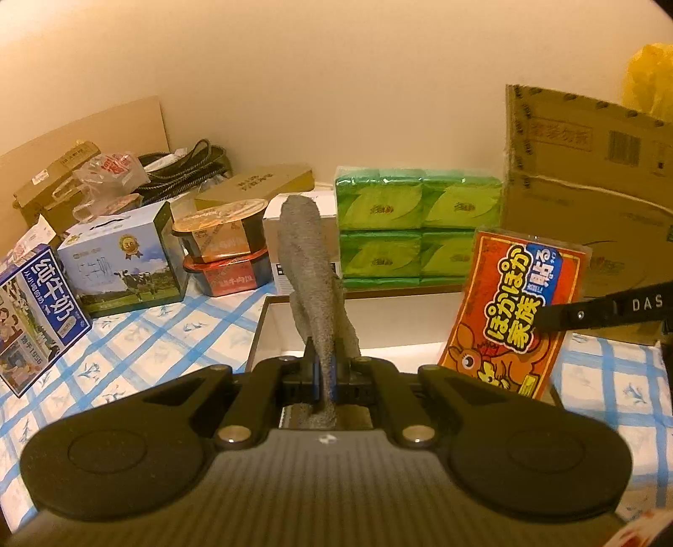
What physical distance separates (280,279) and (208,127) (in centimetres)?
107.6

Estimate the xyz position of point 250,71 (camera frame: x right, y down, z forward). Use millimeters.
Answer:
(-303, -775, 1052)

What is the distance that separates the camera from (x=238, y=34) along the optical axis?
3.205 ft

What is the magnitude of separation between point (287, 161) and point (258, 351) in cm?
98.7

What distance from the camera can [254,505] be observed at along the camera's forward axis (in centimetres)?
4.0

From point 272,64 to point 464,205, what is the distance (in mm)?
968

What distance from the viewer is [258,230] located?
60.7 cm

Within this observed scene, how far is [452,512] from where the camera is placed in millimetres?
36

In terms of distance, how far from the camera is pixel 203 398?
0.07m

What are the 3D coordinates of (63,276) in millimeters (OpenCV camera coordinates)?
(-583, 22, 512)

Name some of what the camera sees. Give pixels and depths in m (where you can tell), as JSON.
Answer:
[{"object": "grey cloth", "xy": [308, 261]}, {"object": "orange packet", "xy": [517, 310]}, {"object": "box", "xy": [268, 310], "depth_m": 0.441}]

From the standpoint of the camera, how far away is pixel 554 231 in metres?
0.38

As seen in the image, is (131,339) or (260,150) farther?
(260,150)

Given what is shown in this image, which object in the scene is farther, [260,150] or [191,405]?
[260,150]

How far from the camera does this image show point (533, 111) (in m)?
0.32

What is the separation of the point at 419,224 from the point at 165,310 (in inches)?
21.51

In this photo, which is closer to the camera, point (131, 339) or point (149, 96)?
point (131, 339)

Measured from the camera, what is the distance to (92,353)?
51.0 cm
